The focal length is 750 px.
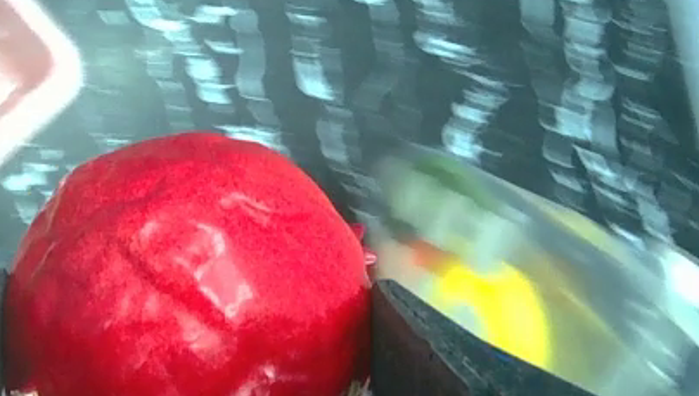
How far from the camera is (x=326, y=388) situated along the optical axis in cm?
12.9

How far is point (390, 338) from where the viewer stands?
0.424 feet

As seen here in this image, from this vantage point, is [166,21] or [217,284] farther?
[166,21]

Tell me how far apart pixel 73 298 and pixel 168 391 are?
0.071 ft

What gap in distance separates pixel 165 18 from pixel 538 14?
29.5 cm

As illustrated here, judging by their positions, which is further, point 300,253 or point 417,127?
point 417,127

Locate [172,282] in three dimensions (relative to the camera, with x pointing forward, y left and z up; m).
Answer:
(0.116, 0.028, -0.013)

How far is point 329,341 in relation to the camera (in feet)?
0.422

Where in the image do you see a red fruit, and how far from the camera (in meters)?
(179, 282), 0.116 meters

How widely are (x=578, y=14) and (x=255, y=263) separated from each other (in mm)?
546

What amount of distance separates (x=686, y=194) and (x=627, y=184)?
7.1 cm

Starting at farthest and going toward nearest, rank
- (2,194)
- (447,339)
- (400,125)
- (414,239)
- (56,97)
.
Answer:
(400,125) → (414,239) → (2,194) → (56,97) → (447,339)

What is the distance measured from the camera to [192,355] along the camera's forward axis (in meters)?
0.113

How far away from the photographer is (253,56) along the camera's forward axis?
1.508 ft

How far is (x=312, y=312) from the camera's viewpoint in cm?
12.7

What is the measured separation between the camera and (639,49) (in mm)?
652

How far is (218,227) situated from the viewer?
0.122 metres

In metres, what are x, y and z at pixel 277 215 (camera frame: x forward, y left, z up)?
(0.130, 0.013, -0.003)
